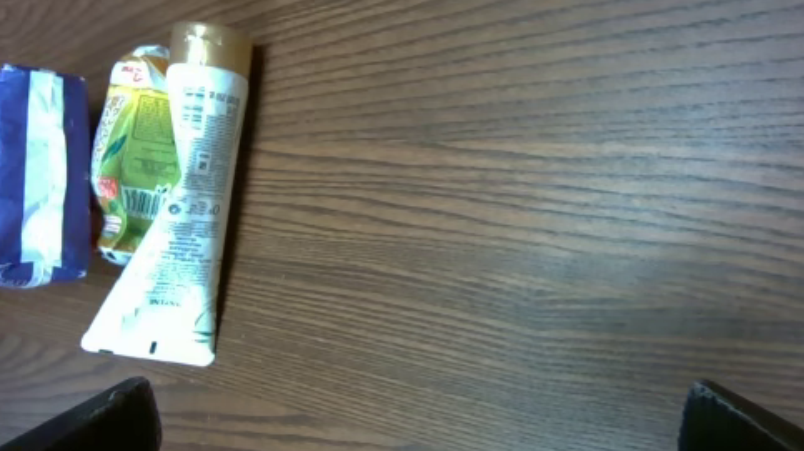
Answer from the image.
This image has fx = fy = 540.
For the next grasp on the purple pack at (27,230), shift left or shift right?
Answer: left
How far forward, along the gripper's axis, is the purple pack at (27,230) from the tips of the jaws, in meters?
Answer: 0.210 meters
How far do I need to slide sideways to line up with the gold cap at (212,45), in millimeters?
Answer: left: 120 millimeters
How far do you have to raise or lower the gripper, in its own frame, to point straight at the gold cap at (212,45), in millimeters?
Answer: up: 28 millimeters
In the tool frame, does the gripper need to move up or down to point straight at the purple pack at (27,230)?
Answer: down
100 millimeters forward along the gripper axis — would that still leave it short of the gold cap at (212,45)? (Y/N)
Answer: Y
